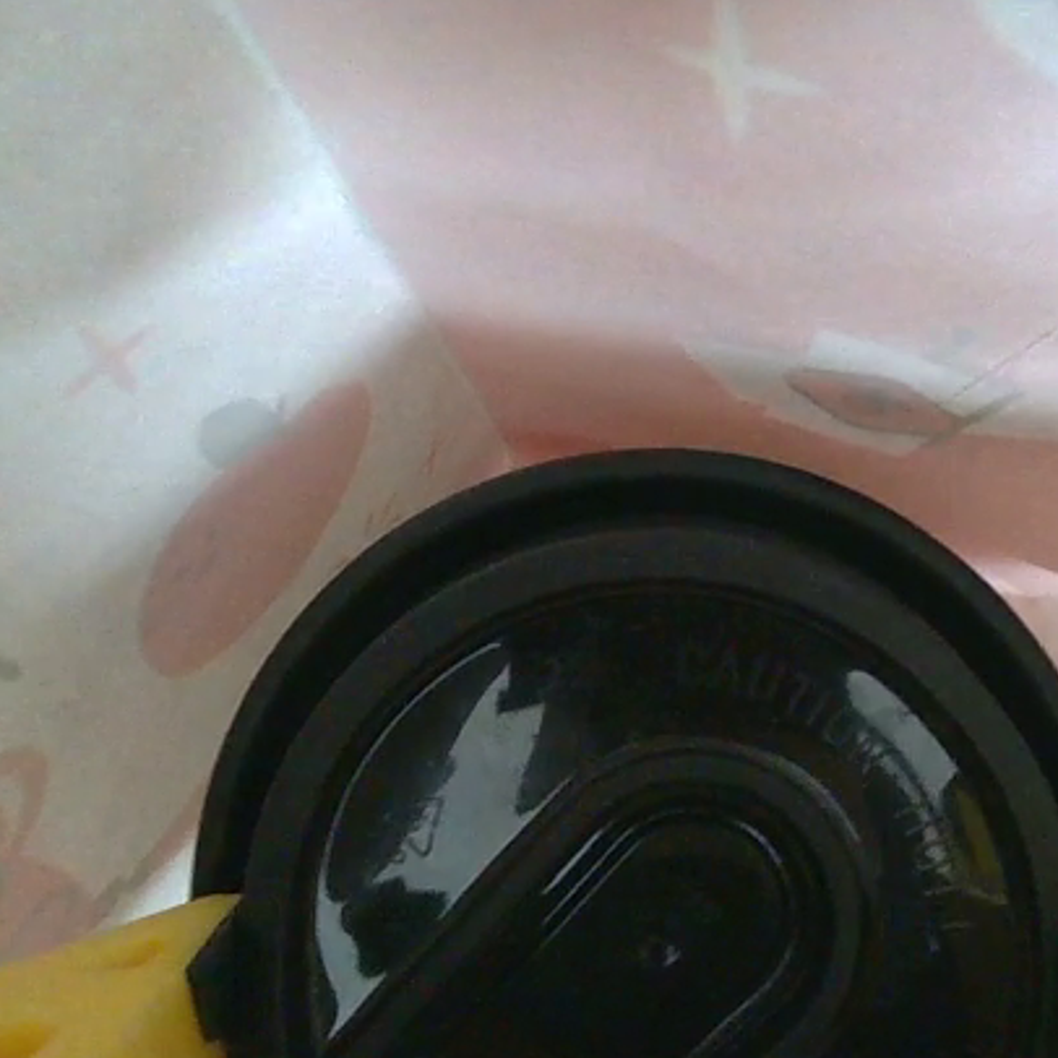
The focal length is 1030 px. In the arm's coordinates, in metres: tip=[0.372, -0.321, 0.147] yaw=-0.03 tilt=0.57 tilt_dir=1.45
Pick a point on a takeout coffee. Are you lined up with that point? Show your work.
Takeout coffee: pixel (657, 910)
Where the gripper would land: (662, 950)
Gap right in the picture ≈ 0.000 m
Gap up in the picture ≈ 0.005 m
Picture right, in the arm's axes = (cos(yaw), sin(yaw)) = (cos(-0.03), sin(-0.03)) = (1.000, -0.030)
Picture up, in the arm's axes = (-sin(yaw), cos(yaw)) = (0.030, 1.000)
Move = gap right * picture right + gap up * picture up = 0.000 * (1.000, -0.030) + 0.005 * (0.030, 1.000) = (0.000, 0.005) m
New position = tip + move = (0.372, -0.321) + (0.000, 0.005) = (0.372, -0.316) m
Length of the move = sqrt(0.000^2 + 0.005^2) = 0.005 m
Lined up (within 0.02 m)? 0.005 < 0.02, so yes
